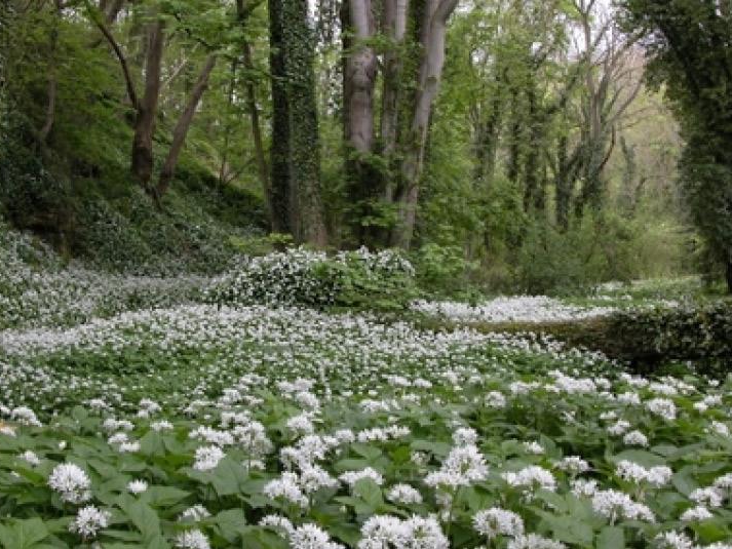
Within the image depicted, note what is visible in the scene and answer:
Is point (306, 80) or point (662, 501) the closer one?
point (662, 501)

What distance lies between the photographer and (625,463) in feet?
8.70

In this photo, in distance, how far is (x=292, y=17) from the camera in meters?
14.9

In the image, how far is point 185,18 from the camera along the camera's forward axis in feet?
47.8

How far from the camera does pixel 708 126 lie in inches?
749

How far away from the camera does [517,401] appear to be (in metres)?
4.26

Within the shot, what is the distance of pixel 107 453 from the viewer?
2891 millimetres

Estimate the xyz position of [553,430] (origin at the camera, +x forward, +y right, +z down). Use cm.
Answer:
(404, 101, 84)

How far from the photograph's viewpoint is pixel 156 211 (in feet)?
73.3

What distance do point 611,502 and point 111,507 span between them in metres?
1.53

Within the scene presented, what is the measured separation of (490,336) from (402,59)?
25.2ft

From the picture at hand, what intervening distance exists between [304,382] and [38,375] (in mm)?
4756

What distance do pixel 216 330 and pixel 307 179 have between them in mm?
5630

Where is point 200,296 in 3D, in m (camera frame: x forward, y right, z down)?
(14.42, -3.24, 0.42)

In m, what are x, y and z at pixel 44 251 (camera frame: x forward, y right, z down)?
(17.08, -7.52, -0.53)

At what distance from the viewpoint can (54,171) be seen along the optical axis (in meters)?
18.9

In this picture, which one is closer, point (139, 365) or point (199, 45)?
point (139, 365)

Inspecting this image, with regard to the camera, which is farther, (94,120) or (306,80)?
(94,120)

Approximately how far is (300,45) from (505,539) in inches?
547

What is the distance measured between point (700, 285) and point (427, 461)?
2014 cm

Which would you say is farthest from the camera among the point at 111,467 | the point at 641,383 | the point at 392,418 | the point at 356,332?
the point at 356,332

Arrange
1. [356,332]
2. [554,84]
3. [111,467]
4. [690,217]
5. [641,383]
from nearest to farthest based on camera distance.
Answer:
[111,467], [641,383], [356,332], [690,217], [554,84]

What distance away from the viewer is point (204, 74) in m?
22.0
